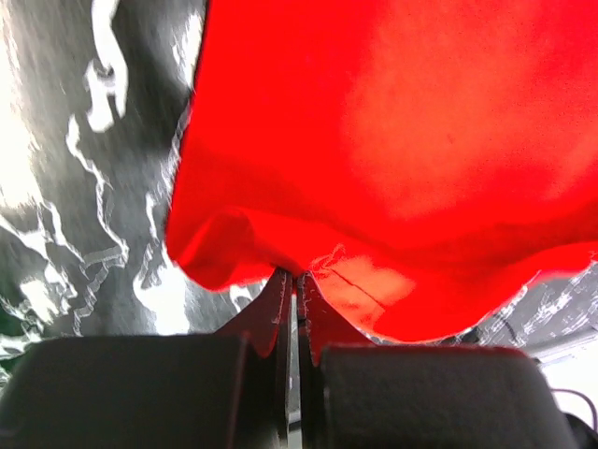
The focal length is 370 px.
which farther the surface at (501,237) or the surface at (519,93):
The surface at (501,237).
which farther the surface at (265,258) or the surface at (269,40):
The surface at (265,258).
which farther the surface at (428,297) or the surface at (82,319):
The surface at (428,297).
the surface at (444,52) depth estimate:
7 inches.
